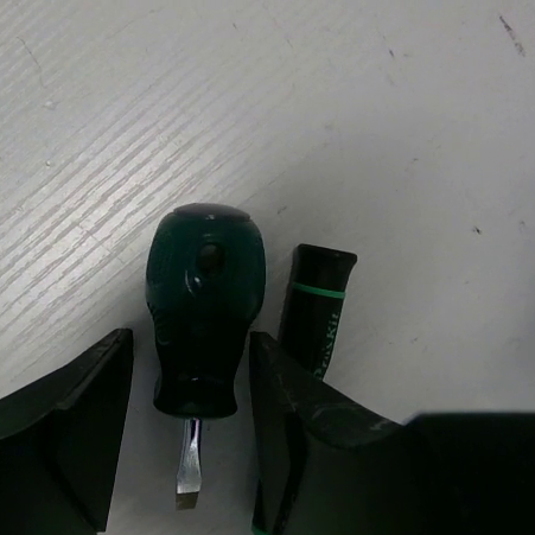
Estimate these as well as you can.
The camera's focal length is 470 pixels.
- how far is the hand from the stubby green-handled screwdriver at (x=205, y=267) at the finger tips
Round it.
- It's 4cm.
